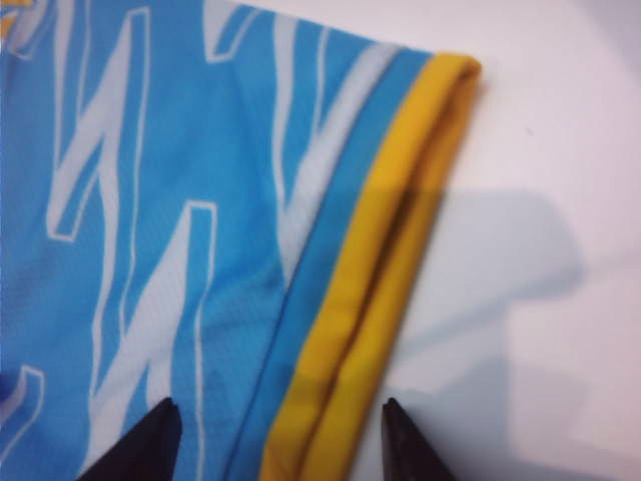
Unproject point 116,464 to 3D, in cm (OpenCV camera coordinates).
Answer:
(-3.5, 3.8, 7.7)

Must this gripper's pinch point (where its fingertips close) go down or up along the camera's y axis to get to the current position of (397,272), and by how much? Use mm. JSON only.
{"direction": "up", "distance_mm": 29}

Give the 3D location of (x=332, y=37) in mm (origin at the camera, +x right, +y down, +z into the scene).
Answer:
(2, -58, 132)

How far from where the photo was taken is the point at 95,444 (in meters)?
0.15

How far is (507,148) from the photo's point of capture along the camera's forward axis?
0.357ft

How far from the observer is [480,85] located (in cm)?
11.5

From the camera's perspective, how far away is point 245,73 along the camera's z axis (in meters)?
0.15

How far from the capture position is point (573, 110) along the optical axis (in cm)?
10.4

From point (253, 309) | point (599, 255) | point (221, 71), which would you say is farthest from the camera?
point (221, 71)

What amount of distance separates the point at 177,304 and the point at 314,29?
0.09 meters

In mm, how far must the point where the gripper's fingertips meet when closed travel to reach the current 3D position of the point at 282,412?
20

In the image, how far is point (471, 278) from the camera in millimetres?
107

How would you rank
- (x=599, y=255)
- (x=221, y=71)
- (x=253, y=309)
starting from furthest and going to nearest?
(x=221, y=71) > (x=253, y=309) > (x=599, y=255)

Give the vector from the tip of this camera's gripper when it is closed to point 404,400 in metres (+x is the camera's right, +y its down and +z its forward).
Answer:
(0.028, 0.001, 0.013)

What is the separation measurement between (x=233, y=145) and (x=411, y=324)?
0.08 m

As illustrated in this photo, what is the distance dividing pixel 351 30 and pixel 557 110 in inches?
2.54

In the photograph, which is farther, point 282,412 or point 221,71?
point 221,71

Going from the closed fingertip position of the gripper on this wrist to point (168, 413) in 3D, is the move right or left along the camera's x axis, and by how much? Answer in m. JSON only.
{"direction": "left", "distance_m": 0.022}

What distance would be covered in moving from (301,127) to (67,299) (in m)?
0.11

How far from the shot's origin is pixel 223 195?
14.2cm

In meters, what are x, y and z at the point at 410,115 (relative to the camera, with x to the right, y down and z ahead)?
(0.020, -0.030, 0.109)

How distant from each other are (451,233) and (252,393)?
0.07 metres

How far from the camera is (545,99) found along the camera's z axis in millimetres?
107

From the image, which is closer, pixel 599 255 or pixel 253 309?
pixel 599 255

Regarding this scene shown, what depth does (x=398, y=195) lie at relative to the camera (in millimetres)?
108

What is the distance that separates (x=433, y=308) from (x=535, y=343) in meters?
0.02

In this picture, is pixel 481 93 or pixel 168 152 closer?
pixel 481 93
